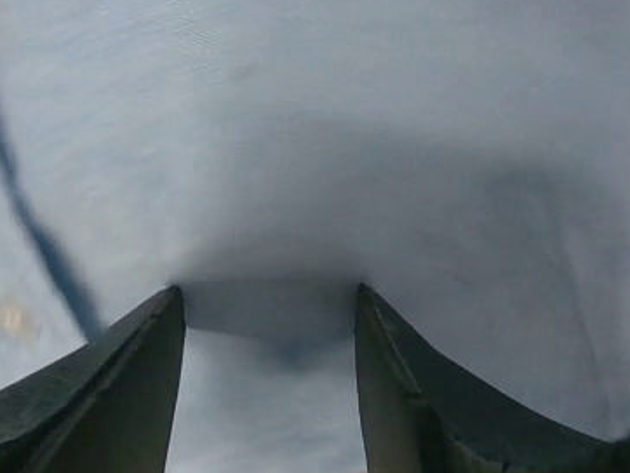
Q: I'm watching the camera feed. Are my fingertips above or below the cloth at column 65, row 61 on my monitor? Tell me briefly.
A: The fingertips appear below the cloth at column 65, row 61 in the image.
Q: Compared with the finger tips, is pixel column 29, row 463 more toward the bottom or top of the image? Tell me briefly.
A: Pixel column 29, row 463 is nearer the bottom of the image than the finger tips.
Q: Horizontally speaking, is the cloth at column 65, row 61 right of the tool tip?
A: nope
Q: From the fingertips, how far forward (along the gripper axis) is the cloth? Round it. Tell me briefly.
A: 0.03 m.
